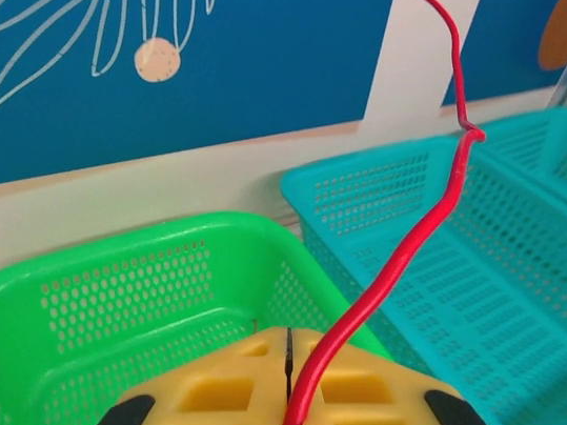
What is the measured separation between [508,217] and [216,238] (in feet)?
1.062

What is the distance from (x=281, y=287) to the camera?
0.352 meters

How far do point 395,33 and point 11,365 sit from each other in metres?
0.440

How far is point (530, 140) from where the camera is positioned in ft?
1.967

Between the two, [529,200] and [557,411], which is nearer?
[557,411]

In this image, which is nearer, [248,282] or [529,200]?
[248,282]

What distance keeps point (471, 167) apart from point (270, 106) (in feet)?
0.844

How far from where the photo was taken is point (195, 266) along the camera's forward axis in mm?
364

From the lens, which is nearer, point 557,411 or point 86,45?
point 86,45

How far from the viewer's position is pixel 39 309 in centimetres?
30.9

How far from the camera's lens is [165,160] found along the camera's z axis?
1.241ft

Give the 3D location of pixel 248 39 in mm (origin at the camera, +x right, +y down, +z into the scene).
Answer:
(-29, -146, 344)

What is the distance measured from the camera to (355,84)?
43.0 centimetres

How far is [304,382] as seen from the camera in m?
0.063

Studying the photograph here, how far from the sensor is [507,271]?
0.463m

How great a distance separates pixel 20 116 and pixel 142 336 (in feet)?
0.667

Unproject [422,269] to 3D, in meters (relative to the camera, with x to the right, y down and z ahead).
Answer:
(0.156, 0.064, 0.466)

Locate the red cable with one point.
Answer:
(409, 248)
